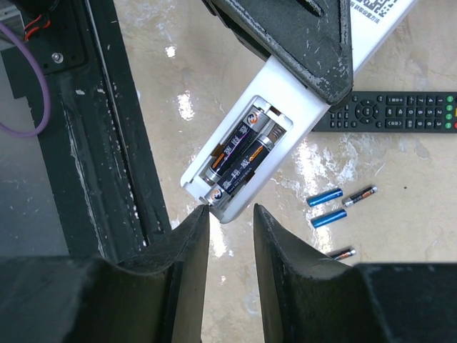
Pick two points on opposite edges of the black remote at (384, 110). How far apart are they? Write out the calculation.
Actual size ~ 4.4 cm
Endpoints: (384, 92), (384, 131)
Size in pixels = 131 - 92 = 39 px
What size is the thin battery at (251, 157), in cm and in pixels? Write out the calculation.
Actual size ~ 5.1 cm
Endpoints: (211, 204), (279, 126)
Size in pixels = sqrt((279 - 211)**2 + (204 - 126)**2) = 103 px
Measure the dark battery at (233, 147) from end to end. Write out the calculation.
Actual size ~ 4.4 cm
Endpoints: (208, 181), (261, 111)
Size in pixels = sqrt((261 - 208)**2 + (181 - 111)**2) = 88 px
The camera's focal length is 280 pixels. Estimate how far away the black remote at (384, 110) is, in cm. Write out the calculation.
Depth = focal length * actual size / size in pixels = 280 * 4.4 / 39 = 31.6 cm
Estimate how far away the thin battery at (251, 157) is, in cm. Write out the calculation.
Depth = focal length * actual size / size in pixels = 280 * 5.1 / 103 = 13.9 cm
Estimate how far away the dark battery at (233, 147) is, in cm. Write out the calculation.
Depth = focal length * actual size / size in pixels = 280 * 4.4 / 88 = 14.0 cm
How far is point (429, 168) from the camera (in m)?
0.34
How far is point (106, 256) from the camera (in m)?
0.38
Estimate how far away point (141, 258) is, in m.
0.08
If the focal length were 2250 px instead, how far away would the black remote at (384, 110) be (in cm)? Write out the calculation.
Depth = focal length * actual size / size in pixels = 2250 * 4.4 / 39 = 253.8 cm
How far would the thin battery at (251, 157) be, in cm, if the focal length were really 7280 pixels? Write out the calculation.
Depth = focal length * actual size / size in pixels = 7280 * 5.1 / 103 = 360.5 cm
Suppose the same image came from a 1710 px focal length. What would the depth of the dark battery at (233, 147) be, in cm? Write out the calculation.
Depth = focal length * actual size / size in pixels = 1710 * 4.4 / 88 = 85.5 cm
